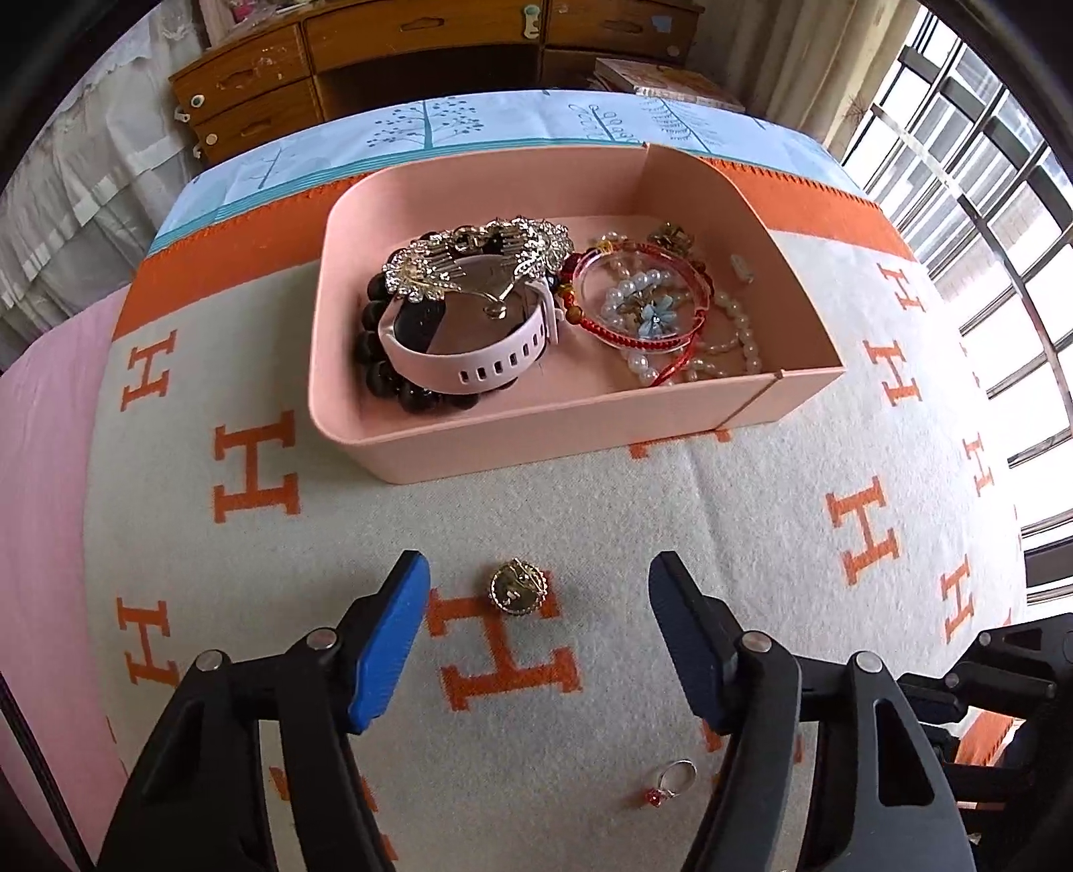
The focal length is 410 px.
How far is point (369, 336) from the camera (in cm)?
14.5
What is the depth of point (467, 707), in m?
0.122
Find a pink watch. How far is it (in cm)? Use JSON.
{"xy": [469, 349], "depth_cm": 12.1}
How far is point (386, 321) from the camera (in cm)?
12.6
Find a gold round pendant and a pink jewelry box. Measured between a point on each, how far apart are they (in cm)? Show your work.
Gold round pendant: at (518, 587), depth ≈ 13.1 cm
Pink jewelry box: at (670, 409), depth ≈ 12.5 cm
Offset in the image plane ≈ 7.6 cm
Depth offset = 13.1 - 12.5 = 0.6 cm
Straight-line distance = √(offset in the image plane² + depth offset²) = √(7.6² + 0.6²) = 7.6 cm
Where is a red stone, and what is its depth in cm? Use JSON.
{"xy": [654, 797], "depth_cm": 11.0}
